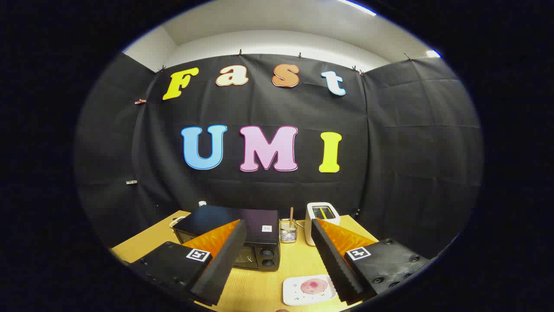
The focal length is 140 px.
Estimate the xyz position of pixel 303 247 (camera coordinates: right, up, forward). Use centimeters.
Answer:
(9.7, -42.2, 49.8)

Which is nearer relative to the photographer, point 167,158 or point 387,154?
point 167,158

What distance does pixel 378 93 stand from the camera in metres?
0.939

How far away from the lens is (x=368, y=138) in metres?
1.047

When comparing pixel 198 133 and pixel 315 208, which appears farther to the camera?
pixel 198 133

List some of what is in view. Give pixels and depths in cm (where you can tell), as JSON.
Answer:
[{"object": "white slot toaster", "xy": [321, 216]}, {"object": "white square plate", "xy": [296, 294]}, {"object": "small clear holder", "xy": [288, 230]}, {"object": "wooden table", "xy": [284, 264], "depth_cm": 38.2}, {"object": "black toaster oven", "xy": [252, 218], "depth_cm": 43.9}]

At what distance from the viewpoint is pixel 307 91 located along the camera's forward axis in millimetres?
968

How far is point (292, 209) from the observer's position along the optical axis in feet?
2.207

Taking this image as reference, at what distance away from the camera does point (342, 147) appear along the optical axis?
999 millimetres

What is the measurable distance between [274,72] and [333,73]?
1.871 ft

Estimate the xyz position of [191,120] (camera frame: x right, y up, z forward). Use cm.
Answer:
(-62.1, 32.8, 81.1)

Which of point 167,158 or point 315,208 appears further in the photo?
point 167,158

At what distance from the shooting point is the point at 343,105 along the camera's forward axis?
1017mm

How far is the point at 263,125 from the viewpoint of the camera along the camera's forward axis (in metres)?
0.902

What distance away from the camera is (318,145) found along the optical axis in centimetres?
96.6

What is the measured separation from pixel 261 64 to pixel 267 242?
129.2 centimetres

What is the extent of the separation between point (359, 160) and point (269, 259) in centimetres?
103.9

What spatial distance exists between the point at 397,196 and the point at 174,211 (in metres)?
1.697
